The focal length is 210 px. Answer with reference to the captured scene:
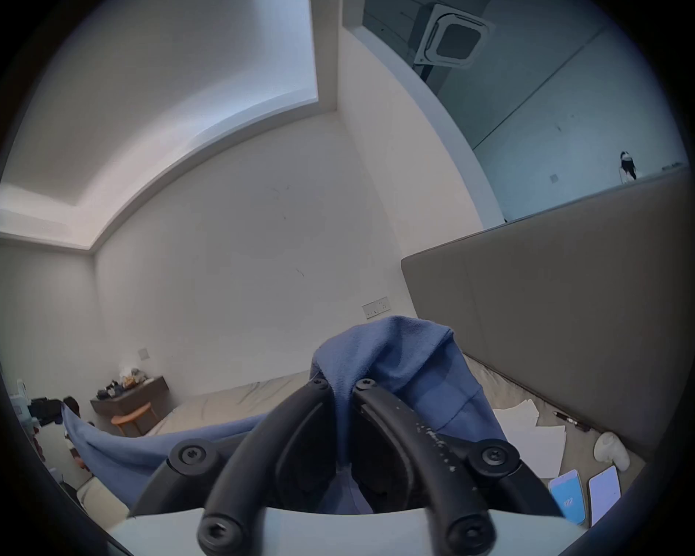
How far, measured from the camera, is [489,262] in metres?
0.484

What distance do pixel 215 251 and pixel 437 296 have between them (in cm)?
146.9

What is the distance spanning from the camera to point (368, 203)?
54.09 inches

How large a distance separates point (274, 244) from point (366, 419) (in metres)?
1.395

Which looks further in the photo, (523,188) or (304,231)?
(523,188)

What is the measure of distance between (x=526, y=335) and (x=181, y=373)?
219.0 centimetres

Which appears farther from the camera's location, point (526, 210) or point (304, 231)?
point (526, 210)

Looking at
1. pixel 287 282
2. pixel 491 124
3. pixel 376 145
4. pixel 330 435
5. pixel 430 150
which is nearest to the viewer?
pixel 330 435

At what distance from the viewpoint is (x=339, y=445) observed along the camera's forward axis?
81 mm

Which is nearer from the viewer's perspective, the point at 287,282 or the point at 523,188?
the point at 287,282

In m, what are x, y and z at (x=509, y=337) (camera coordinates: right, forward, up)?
(0.470, 0.470, -0.173)

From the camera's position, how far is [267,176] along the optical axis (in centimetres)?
135.0

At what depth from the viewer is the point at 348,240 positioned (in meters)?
1.363

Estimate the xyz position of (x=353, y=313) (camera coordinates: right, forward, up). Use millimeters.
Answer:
(41, 1356, -234)

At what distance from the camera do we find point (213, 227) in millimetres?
1323

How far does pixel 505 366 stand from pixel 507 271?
0.335 m

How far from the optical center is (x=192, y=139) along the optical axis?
1236 mm

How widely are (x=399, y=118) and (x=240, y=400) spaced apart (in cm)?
175.9

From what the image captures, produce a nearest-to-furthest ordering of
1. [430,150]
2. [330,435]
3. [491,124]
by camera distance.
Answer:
1. [330,435]
2. [430,150]
3. [491,124]

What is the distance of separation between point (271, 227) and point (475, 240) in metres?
1.231

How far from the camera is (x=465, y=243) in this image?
584mm

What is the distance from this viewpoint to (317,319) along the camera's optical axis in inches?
52.95

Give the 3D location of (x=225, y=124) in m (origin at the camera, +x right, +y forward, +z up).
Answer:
(-1.038, 1.258, 1.309)
